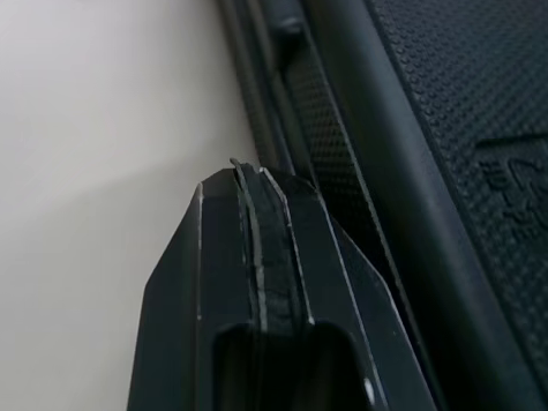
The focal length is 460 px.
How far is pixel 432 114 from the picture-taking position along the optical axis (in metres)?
0.078

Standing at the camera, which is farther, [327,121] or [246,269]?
[327,121]

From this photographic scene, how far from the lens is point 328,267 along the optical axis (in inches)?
2.48

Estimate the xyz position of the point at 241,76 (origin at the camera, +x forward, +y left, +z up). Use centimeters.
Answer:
(11.7, 0.9, 3.4)

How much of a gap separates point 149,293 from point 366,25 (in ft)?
0.203

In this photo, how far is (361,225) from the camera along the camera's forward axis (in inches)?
3.02

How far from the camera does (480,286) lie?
6.6 cm

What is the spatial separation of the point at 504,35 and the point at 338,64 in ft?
0.116

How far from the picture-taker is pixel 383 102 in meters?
0.078

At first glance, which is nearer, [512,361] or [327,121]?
[512,361]

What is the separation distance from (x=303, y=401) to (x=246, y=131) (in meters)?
0.078

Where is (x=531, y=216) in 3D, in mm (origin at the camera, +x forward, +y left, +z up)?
(73, -40, -2)

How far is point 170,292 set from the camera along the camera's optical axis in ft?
0.196

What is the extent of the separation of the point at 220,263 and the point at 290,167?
38 mm

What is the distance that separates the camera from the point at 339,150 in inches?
3.23

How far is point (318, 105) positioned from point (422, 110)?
20 millimetres

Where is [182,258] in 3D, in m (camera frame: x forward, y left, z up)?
(0.064, 0.013, -0.007)

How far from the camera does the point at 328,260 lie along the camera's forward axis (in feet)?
0.209

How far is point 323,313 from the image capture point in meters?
0.058
